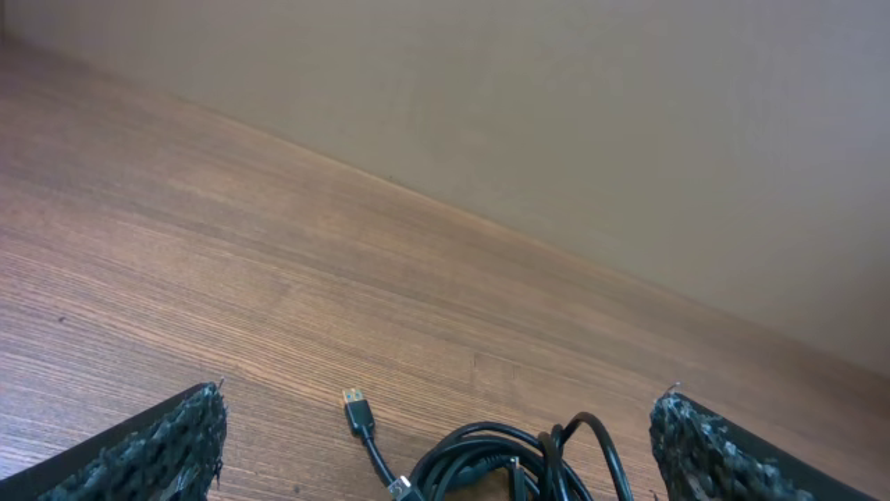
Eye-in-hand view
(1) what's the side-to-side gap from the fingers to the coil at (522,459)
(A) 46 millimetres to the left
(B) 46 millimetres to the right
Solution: B
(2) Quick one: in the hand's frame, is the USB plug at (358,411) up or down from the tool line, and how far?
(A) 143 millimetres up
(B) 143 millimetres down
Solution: B
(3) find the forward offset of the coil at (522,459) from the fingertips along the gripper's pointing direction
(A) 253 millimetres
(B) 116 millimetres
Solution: B
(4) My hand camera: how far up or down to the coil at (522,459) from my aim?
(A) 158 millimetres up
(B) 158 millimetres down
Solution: B
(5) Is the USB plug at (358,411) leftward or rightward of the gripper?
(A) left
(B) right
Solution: A
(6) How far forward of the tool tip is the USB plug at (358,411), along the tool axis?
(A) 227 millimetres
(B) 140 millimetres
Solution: B
